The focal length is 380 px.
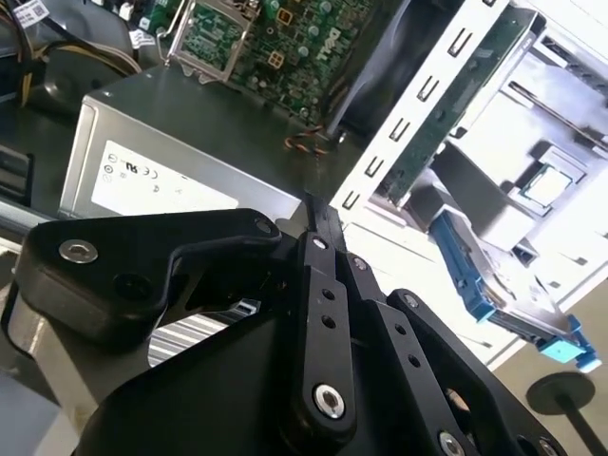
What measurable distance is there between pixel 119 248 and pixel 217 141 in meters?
0.16

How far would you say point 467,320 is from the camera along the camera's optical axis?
48.6 cm

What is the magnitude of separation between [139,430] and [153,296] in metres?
0.02

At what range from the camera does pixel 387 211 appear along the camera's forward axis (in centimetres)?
40.0

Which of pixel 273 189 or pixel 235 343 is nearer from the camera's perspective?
pixel 235 343

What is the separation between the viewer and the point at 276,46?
0.31m

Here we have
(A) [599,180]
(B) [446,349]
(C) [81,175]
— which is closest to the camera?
(B) [446,349]

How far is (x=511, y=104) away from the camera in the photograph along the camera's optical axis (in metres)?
0.33

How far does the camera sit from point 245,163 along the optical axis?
222mm

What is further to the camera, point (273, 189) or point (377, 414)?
point (273, 189)

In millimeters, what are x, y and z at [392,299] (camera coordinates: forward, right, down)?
(113, 27, 22)

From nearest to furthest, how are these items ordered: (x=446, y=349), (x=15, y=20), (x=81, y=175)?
(x=446, y=349) < (x=81, y=175) < (x=15, y=20)

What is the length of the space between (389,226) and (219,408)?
36.8 centimetres

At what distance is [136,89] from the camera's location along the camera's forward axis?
22.7cm

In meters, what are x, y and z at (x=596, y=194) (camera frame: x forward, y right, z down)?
(0.390, 0.307, -0.035)

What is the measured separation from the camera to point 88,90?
0.34 metres

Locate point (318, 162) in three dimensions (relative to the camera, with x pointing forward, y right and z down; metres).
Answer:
(0.279, 0.011, -0.048)

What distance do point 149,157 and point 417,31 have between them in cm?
15.3

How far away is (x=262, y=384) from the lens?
0.07 m

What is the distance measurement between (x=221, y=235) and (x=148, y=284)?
1.11 inches

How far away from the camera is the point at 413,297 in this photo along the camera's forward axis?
4.54 inches

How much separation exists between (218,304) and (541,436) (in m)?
0.08

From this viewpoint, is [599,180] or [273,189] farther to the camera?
[599,180]
